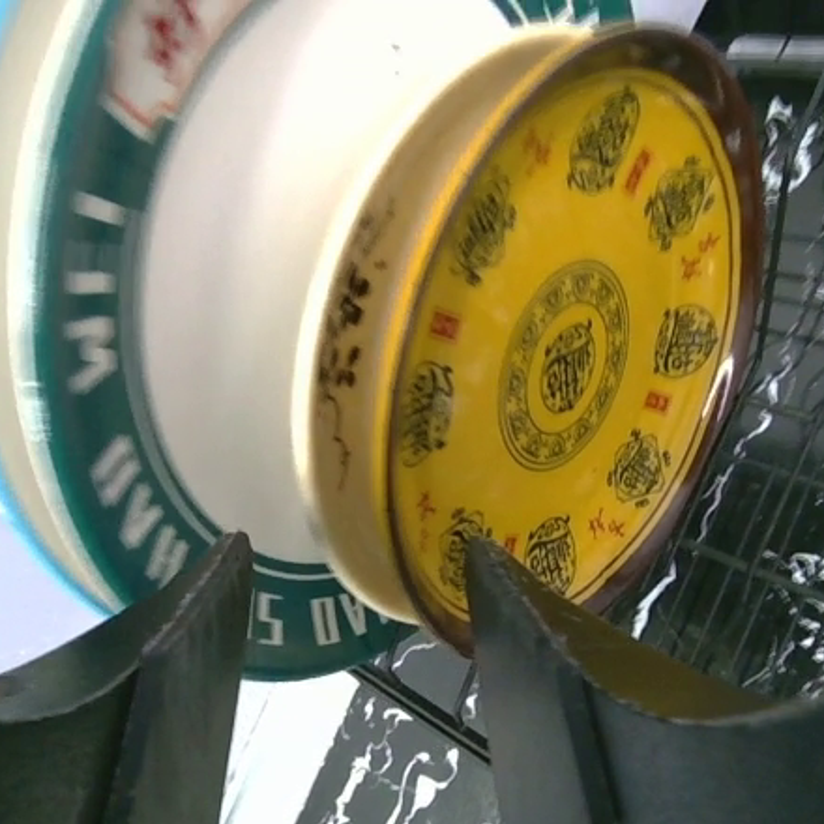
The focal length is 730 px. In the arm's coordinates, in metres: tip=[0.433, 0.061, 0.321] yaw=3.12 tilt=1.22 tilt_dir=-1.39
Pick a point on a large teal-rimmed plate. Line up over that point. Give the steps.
Large teal-rimmed plate: at (137, 514)
Spot straight below the gripper: (409, 564)
Gap right in the image ≈ -0.031 m
Gap up in the image ≈ 0.004 m
Image right, in the arm's axes = (cos(yaw), sin(yaw)) = (cos(3.12), sin(3.12)) = (-1.000, 0.022)
Image up, in the arm's axes = (-sin(yaw), cos(yaw)) = (-0.022, -1.000)
Move = gap right * image right + gap up * image up = -0.031 * (-1.000, 0.022) + 0.004 * (-0.022, -1.000) = (0.031, -0.005) m
Goal = tip + move = (0.433, 0.061) + (0.031, -0.005) = (0.464, 0.056) m
Length of the move = sqrt(0.031^2 + (-0.005)^2) = 0.031 m
Lined up to begin with (within 0.02 m)? 0.031 >= 0.02, so no
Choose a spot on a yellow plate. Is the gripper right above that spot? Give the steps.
Yellow plate: at (570, 366)
Spot straight below the gripper: (409, 564)
Gap right in the image ≈ 0.033 m
Gap up in the image ≈ 0.053 m
Image right, in the arm's axes = (cos(yaw), sin(yaw)) = (cos(3.12), sin(3.12)) = (-1.000, 0.022)
Image up, in the arm's axes = (-sin(yaw), cos(yaw)) = (-0.022, -1.000)
Move = gap right * image right + gap up * image up = 0.033 * (-1.000, 0.022) + 0.053 * (-0.022, -1.000) = (-0.034, -0.052) m
Goal = tip + move = (0.433, 0.061) + (-0.034, -0.052) = (0.399, 0.009) m
Length of the move = sqrt((-0.034)^2 + (-0.052)^2) = 0.062 m
Lined up (within 0.02 m)? 0.062 >= 0.02, so no
